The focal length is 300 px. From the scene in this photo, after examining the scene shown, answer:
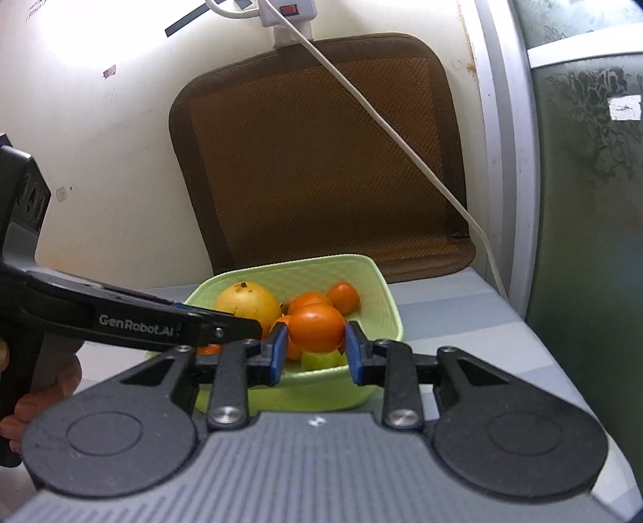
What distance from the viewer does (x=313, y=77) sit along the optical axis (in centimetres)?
27.0

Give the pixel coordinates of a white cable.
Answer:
(398, 138)

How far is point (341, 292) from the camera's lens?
260 millimetres

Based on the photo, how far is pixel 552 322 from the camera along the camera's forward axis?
0.234 m

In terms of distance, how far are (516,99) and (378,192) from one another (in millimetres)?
187

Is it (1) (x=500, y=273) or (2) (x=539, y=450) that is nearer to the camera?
(2) (x=539, y=450)

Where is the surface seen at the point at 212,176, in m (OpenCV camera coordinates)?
(-0.127, -0.105, 0.328)

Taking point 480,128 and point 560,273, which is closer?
point 560,273

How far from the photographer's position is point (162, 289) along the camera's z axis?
41.0 centimetres

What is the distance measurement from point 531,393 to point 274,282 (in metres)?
0.243

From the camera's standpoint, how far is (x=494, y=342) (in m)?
0.206

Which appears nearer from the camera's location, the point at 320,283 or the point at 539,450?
the point at 539,450

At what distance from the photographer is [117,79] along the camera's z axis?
12.01 inches

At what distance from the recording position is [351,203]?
1.054 ft

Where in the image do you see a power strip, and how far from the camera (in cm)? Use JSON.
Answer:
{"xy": [289, 8], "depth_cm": 22.8}

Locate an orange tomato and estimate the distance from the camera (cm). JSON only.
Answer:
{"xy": [317, 327], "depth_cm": 13.4}

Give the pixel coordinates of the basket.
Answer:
(382,297)

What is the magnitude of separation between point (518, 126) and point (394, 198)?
16.1 cm

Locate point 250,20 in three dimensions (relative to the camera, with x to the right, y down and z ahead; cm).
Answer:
(-8.3, -29.0, 26.3)

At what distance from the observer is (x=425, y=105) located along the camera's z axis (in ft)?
0.905

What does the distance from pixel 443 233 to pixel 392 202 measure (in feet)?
0.238
